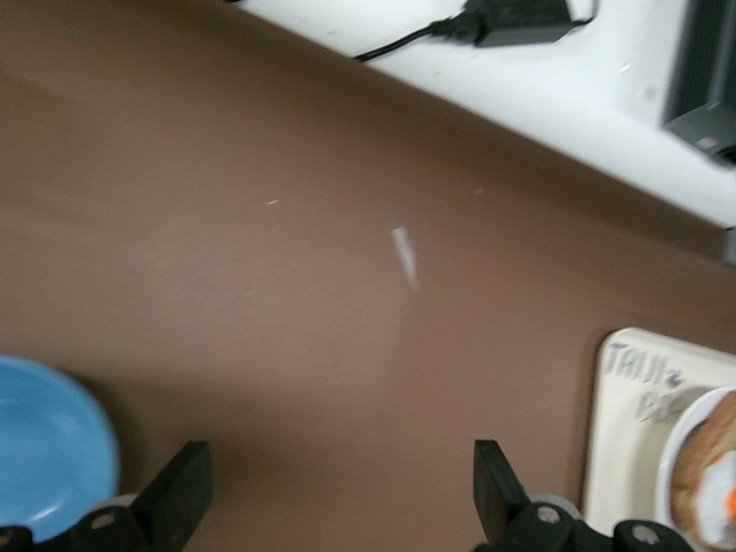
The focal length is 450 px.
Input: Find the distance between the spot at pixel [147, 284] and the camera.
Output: 30.7cm
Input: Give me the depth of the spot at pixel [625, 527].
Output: 9.8cm
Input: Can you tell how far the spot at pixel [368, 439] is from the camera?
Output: 34.7cm
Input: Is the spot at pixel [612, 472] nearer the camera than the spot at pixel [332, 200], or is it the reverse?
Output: The spot at pixel [332, 200]
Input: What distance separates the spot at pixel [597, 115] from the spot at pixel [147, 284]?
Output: 46.6cm
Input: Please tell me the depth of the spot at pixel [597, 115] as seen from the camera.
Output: 47.3cm
